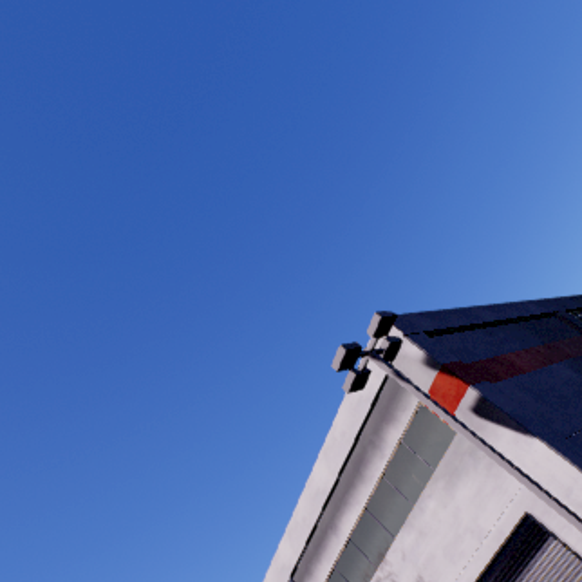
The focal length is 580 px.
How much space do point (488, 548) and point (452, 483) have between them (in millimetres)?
2036

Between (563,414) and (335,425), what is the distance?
700 cm

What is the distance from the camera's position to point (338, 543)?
1873 centimetres

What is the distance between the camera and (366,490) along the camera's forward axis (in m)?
17.8

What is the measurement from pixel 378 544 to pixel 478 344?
288 inches

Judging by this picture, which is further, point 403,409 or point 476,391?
point 403,409

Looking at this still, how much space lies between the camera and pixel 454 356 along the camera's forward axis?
634 inches

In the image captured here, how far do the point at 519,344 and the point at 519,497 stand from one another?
687cm

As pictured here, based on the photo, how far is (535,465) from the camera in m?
13.4

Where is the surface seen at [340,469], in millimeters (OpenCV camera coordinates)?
(1668, 5874, 18218)

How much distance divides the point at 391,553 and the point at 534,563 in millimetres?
4739

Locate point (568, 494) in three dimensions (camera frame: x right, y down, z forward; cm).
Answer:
(676, 490, 1275)

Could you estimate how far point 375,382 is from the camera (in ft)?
56.0

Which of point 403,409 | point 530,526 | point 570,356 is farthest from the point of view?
point 570,356

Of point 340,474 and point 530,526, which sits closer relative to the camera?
point 530,526

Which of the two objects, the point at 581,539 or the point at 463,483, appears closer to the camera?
the point at 581,539

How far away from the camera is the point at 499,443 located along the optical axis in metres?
14.1

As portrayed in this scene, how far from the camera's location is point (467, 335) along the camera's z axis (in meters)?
18.5

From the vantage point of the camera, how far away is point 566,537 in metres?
13.0

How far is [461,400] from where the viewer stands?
14.9 m

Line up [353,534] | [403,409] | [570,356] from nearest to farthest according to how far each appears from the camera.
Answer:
1. [403,409]
2. [353,534]
3. [570,356]

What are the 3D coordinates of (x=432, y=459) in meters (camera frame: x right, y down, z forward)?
(4.19, 4.95, 16.01)

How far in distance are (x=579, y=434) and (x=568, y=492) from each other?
2.44 m
